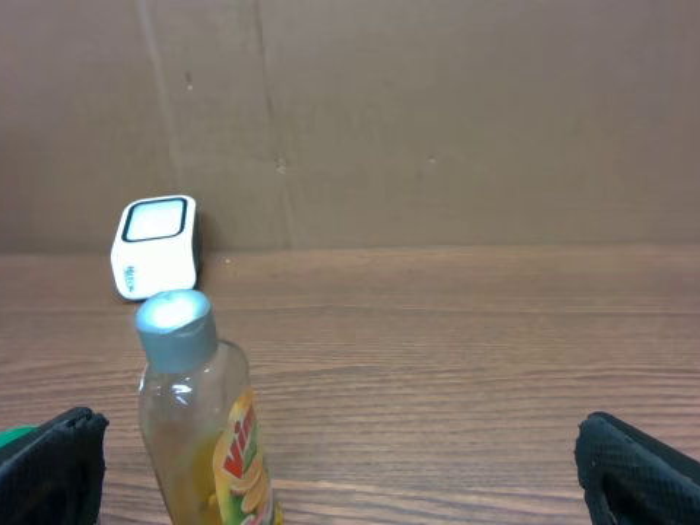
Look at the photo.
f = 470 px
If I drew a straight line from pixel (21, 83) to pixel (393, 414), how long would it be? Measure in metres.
~0.629 m
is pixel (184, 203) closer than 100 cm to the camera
Yes
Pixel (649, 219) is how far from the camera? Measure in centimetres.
~58.4 cm
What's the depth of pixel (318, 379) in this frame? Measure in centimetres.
~40.2 cm
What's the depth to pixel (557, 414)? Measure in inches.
~13.6 in
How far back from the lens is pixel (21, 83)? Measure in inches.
~24.0 in
